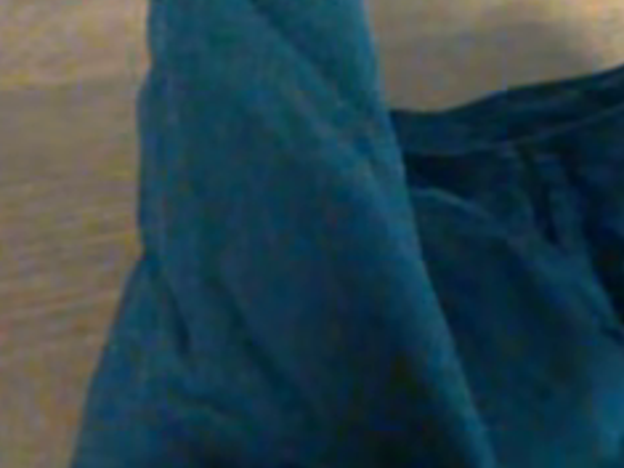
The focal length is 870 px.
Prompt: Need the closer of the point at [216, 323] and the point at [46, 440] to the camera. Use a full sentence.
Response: Of the point at [46, 440] and the point at [216, 323], the one nearer the lens is the point at [216, 323].

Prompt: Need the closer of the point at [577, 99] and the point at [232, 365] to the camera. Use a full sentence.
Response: Of the point at [232, 365] and the point at [577, 99], the one nearer the lens is the point at [232, 365].

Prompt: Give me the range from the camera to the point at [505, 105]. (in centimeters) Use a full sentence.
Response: From where the picture was taken, the point at [505, 105] is about 37.7 cm away.

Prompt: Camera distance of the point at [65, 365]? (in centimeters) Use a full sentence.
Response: Seen from the camera, the point at [65, 365] lies at a depth of 33.3 cm.

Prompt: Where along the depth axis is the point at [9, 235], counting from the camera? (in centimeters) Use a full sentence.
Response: The point at [9, 235] lies at roughly 34.5 cm from the camera.

